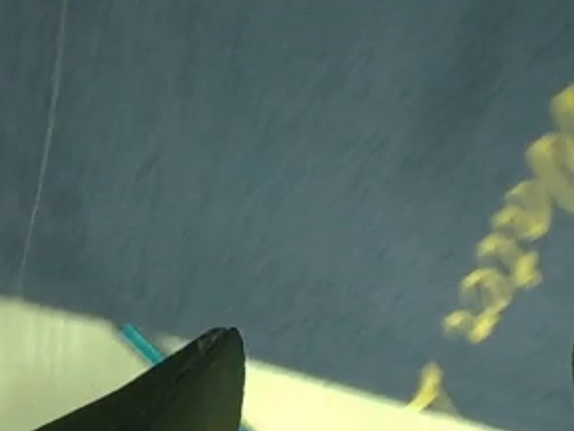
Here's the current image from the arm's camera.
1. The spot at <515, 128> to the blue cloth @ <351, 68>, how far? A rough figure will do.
0.04 m
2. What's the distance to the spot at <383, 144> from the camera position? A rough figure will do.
0.20 m
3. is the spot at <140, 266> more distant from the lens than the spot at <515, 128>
yes
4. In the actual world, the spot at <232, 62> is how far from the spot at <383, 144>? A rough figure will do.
0.04 m
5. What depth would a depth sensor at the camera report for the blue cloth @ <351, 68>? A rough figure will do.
0.19 m
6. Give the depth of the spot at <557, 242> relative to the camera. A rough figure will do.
0.21 m
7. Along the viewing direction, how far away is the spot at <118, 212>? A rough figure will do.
0.23 m
